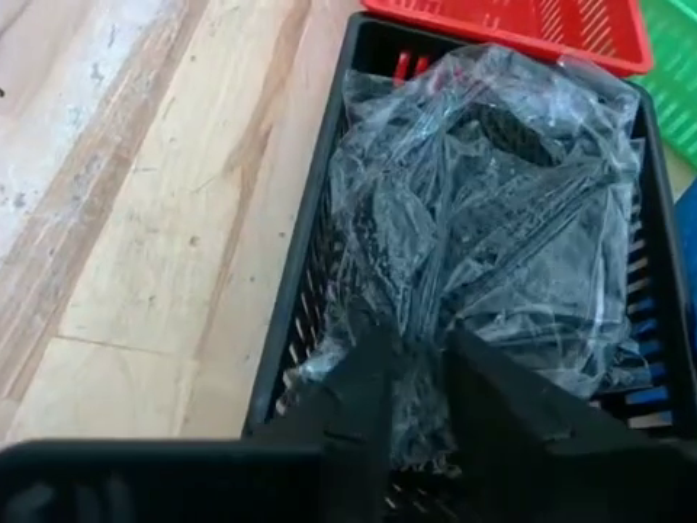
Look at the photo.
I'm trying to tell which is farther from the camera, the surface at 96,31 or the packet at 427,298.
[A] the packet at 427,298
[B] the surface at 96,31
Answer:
B
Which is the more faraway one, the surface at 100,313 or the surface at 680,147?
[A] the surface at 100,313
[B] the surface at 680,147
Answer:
B
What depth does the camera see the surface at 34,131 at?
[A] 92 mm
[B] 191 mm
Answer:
B
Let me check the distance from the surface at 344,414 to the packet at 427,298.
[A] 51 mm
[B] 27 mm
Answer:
A
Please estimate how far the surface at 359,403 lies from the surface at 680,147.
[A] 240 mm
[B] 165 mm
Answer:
A
